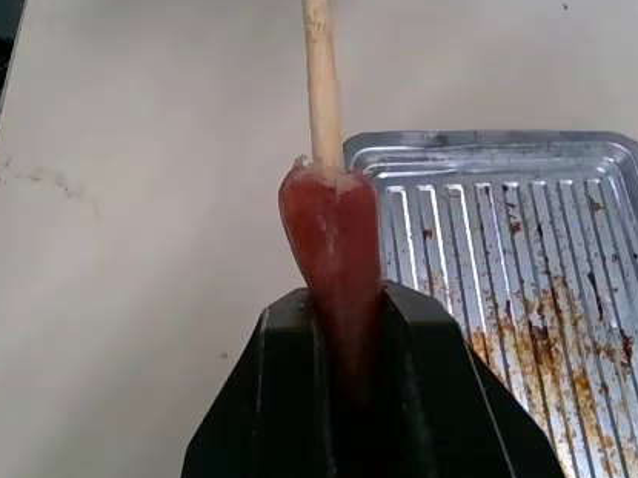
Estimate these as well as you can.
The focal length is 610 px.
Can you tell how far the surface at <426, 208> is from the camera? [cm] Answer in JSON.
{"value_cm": 25.7}

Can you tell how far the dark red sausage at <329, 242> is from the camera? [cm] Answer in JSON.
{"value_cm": 8.2}

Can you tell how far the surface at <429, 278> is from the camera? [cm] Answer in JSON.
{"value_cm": 24.4}

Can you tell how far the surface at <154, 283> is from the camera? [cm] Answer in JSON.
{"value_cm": 23.8}

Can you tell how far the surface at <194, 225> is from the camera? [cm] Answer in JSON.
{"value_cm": 25.0}

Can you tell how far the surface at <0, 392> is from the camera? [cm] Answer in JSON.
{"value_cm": 21.7}

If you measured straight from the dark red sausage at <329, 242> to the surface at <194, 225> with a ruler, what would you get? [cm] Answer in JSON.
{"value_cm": 17.6}

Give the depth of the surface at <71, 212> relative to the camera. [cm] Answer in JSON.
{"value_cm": 24.8}

